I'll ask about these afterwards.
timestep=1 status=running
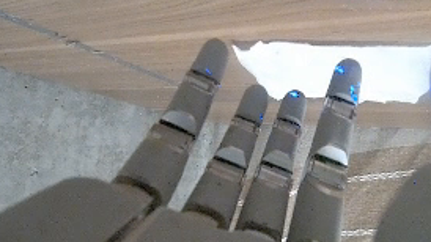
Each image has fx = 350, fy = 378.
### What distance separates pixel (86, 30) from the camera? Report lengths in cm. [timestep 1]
36.4

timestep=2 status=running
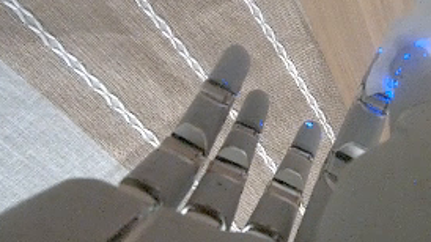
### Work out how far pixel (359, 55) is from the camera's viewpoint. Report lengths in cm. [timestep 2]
39.6

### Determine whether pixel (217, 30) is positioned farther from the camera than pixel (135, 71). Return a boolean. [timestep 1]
False

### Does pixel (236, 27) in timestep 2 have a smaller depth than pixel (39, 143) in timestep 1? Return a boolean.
True

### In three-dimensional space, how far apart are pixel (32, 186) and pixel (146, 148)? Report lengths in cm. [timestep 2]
14.5

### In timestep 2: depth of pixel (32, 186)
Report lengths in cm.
50.7

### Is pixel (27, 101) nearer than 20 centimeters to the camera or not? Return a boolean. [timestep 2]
False

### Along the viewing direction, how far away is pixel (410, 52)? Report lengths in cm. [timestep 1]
27.5

